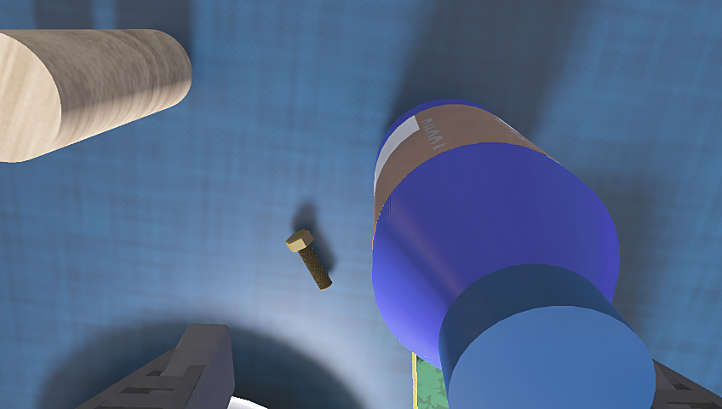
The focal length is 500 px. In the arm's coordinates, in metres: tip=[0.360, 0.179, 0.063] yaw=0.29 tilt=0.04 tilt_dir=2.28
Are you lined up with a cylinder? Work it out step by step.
Cylinder: at (83, 84)
Spot straight below the gripper: (395, 216)
Error right in the picture ≈ -0.077 m
Error up in the picture ≈ 0.057 m
Picture right, in the arm's axes = (cos(yaw), sin(yaw)) = (cos(0.29), sin(0.29)) = (0.958, 0.286)
Picture up, in the arm's axes = (-sin(yaw), cos(yaw)) = (-0.286, 0.958)
Move = error right × picture right + error up × picture up = -0.077 × (0.958, 0.286) + 0.057 × (-0.286, 0.958) = (-0.090, 0.033) m
New position = tip + move = (0.360, 0.179) + (-0.090, 0.033) = (0.270, 0.212) m
Distance to move = √((-0.090)² + 0.033²) = 0.096 m
Lined up (within 0.02 m)? 0.096 ≥ 0.02, so no
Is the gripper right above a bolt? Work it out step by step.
Bolt: at (309, 257)
Spot straight below the gripper: (395, 216)
Error right in the picture ≈ -0.034 m
Error up in the picture ≈ -0.015 m
Picture right, in the arm's axes = (cos(yaw), sin(yaw)) = (cos(0.29), sin(0.29)) = (0.958, 0.286)
Picture up, in the arm's axes = (-sin(yaw), cos(yaw)) = (-0.286, 0.958)
Move = error right × picture right + error up × picture up = -0.034 × (0.958, 0.286) + (-0.015) × (-0.286, 0.958) = (-0.028, -0.024) m
New position = tip + move = (0.360, 0.179) + (-0.028, -0.024) = (0.332, 0.155) m
Distance to move = √((-0.028)² + (-0.024)²) = 0.037 m
Lined up (within 0.02 m)? 0.037 ≥ 0.02, so no
